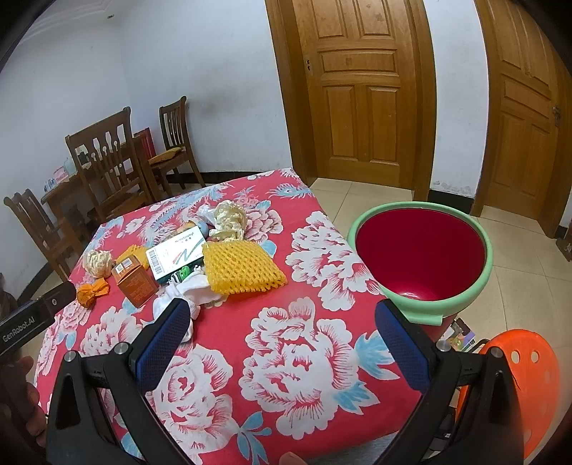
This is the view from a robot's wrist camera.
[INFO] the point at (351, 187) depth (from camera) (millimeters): 1560
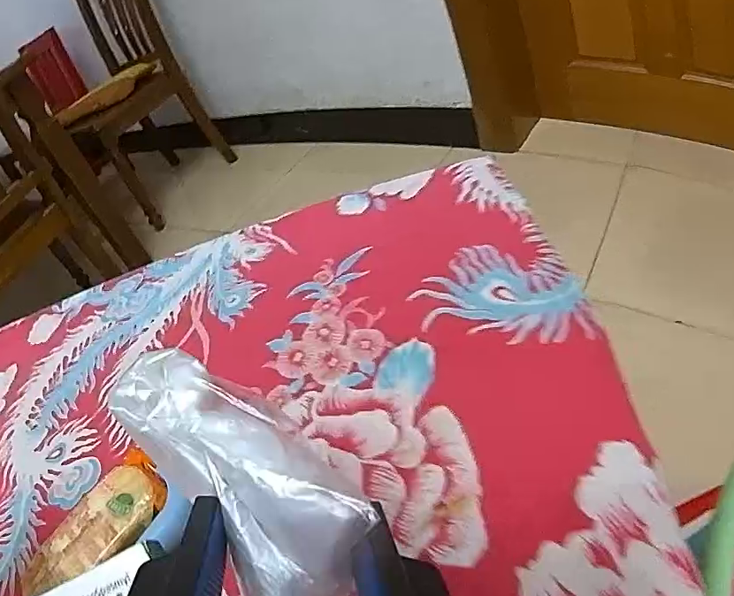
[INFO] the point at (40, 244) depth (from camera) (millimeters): 1059
